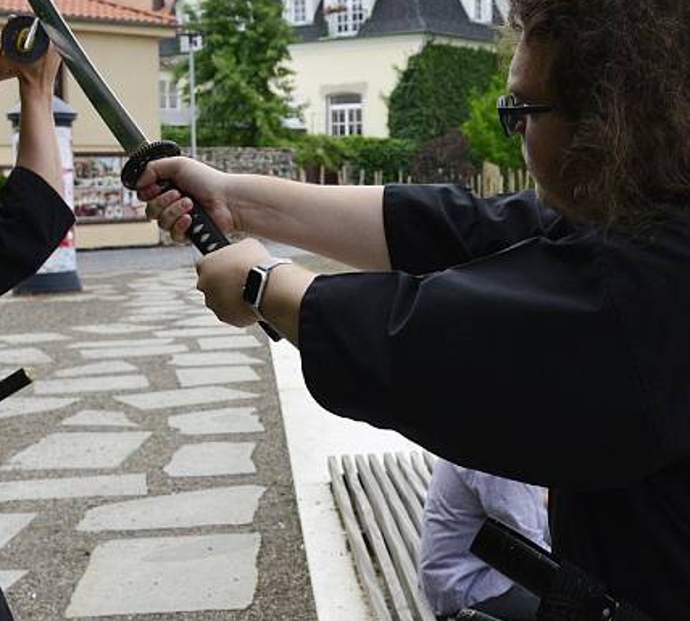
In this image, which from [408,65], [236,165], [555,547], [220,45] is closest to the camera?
[555,547]

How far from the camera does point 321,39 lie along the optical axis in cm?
4854

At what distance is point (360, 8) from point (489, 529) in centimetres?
4862

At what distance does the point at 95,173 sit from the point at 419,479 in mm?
20651

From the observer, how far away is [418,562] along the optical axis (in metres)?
4.13

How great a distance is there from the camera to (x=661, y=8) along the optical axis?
4.96ft

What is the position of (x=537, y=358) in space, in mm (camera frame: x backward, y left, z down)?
(-1402, -217, 54)

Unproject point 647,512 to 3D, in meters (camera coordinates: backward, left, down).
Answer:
(-1.49, -0.36, 0.24)

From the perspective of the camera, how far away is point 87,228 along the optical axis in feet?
83.5

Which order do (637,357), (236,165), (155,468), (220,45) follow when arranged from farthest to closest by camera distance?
(220,45)
(236,165)
(155,468)
(637,357)

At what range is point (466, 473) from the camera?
3.84 metres

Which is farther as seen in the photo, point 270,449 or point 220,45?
point 220,45

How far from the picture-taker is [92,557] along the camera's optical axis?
5209 mm

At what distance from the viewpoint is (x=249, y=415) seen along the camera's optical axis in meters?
8.23

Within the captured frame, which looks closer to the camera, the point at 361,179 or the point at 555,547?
the point at 555,547

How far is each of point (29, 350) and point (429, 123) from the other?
34.0m

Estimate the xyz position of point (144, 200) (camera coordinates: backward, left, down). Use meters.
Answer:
(-2.20, 0.37, -0.20)

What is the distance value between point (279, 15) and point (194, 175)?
37136 mm

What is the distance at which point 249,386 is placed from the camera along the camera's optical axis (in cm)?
934

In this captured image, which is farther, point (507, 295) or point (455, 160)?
point (455, 160)

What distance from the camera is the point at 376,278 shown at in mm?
1527

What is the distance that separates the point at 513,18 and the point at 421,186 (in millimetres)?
586

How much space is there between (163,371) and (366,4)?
40737 mm
